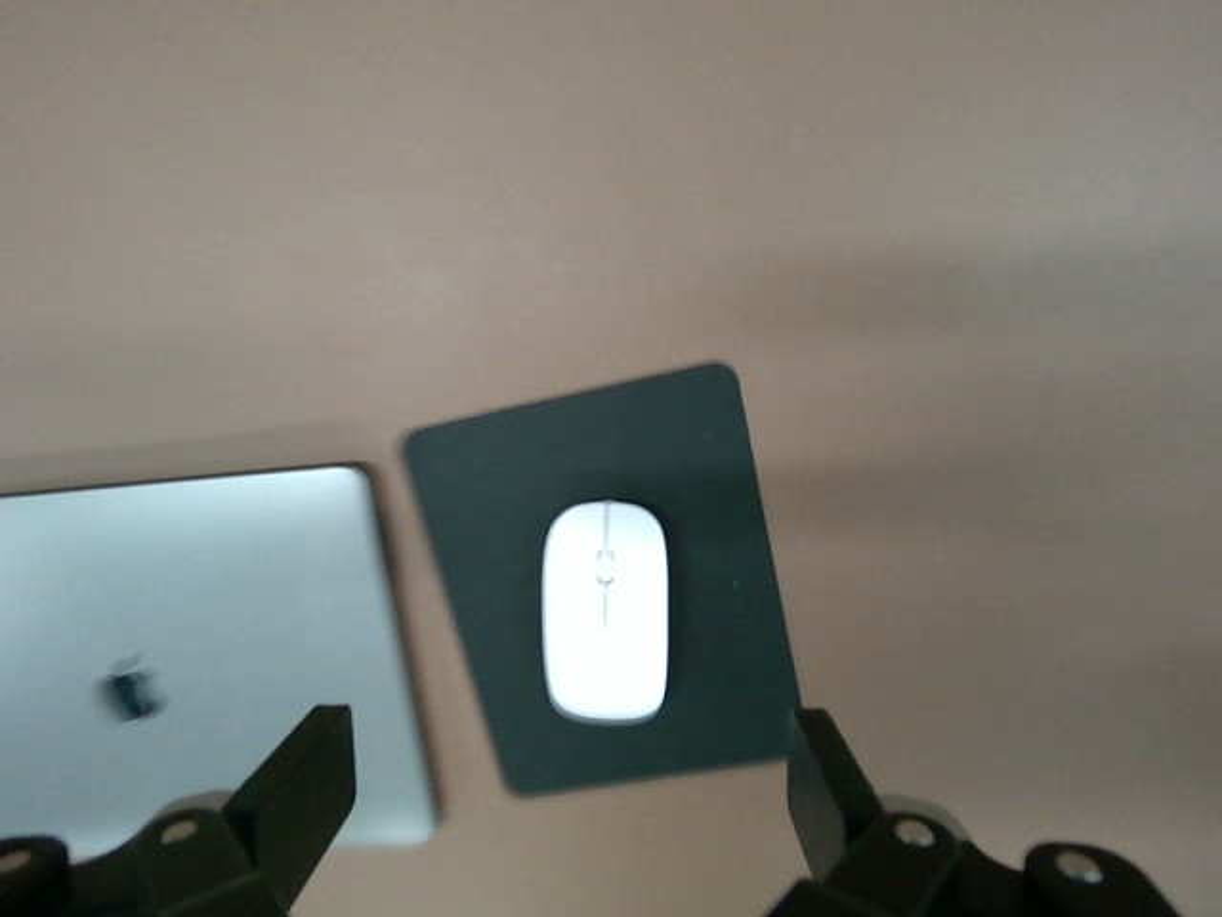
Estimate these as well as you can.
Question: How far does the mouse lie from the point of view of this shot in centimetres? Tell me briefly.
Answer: 34.6 cm.

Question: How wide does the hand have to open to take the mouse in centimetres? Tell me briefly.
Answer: Best guess: 5.8 cm.

